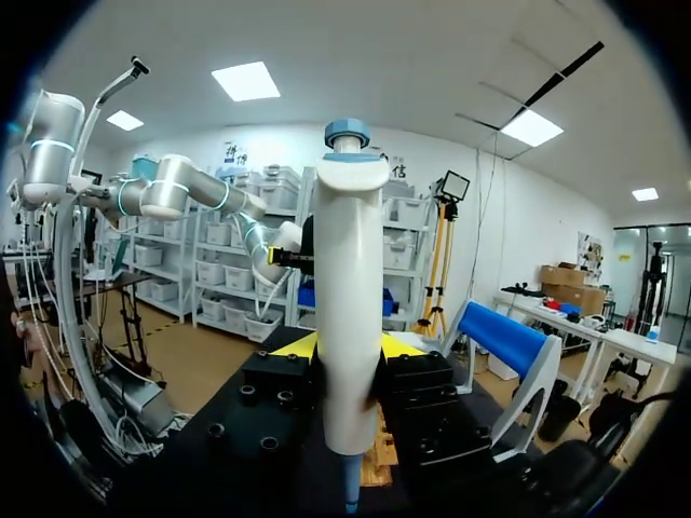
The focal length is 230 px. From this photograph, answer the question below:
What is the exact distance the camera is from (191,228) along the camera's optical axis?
2243 mm

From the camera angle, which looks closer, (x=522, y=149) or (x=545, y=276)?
(x=522, y=149)

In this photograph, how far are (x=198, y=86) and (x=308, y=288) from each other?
2519 mm

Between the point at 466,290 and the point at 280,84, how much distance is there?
10.297 feet

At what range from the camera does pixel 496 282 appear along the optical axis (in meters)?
2.526

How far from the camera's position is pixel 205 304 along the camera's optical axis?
2.113 m

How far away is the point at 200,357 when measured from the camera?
59.63 inches

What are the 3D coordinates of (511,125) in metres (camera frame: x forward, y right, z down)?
(1.722, 1.748, -1.376)

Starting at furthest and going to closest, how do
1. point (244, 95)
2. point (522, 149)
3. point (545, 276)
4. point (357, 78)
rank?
point (545, 276) > point (522, 149) > point (244, 95) > point (357, 78)

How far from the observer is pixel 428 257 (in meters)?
1.958

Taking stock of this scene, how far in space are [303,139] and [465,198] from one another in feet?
6.999

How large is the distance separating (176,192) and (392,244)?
1.680 meters

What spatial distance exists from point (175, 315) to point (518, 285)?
4.100 meters

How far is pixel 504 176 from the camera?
2.507 metres

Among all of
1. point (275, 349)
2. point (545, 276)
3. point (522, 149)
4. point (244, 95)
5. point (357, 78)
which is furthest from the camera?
point (545, 276)

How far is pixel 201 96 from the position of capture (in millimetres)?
1743

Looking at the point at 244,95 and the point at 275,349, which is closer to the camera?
the point at 275,349

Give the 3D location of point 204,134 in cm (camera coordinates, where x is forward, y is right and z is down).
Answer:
(254.5, -217.0, -176.0)

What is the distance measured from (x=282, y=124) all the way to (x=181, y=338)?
2778mm

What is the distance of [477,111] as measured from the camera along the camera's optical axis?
1.733 meters

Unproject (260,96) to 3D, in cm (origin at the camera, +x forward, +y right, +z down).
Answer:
(190.3, -96.9, -168.8)

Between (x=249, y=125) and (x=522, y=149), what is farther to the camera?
(x=249, y=125)

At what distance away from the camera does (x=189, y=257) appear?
238.2 cm
